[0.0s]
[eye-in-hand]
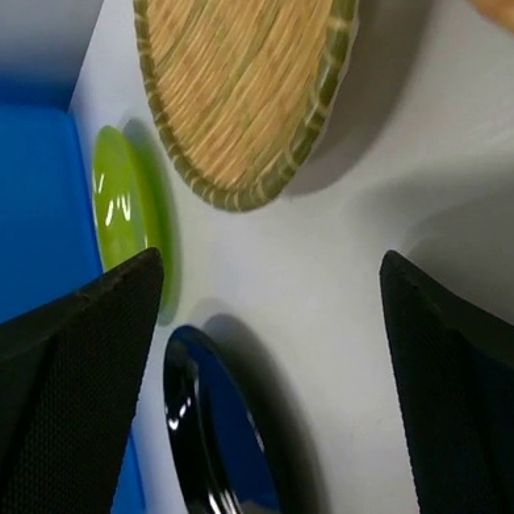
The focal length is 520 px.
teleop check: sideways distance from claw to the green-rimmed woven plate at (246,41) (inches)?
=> left by 0.5 inches
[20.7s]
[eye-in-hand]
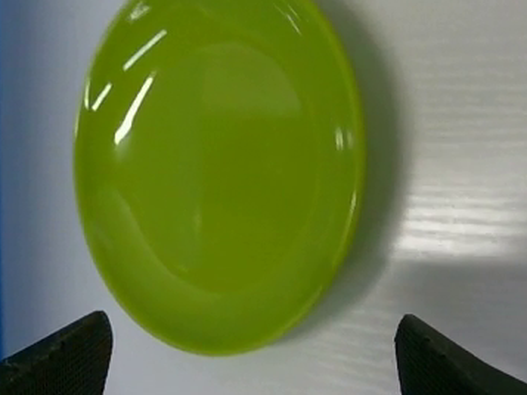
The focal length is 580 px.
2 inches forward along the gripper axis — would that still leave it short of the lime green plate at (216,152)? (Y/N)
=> Y
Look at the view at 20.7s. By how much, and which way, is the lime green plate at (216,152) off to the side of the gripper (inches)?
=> left by 0.7 inches
